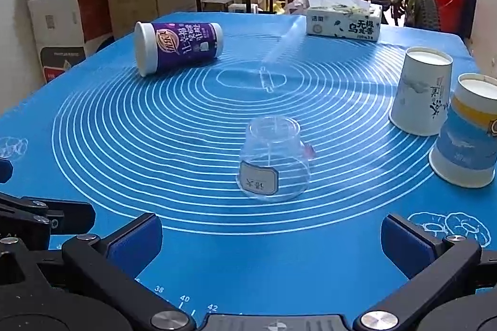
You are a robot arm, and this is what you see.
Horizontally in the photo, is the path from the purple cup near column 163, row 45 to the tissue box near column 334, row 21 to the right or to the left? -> right
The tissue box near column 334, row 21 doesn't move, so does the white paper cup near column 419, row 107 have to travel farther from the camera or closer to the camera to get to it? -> farther
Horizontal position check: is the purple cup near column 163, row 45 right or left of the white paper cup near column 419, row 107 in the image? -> left
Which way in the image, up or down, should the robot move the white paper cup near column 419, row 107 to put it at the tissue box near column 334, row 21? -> up
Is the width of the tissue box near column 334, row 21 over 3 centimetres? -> yes
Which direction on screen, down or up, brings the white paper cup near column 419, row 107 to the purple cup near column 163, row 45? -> up
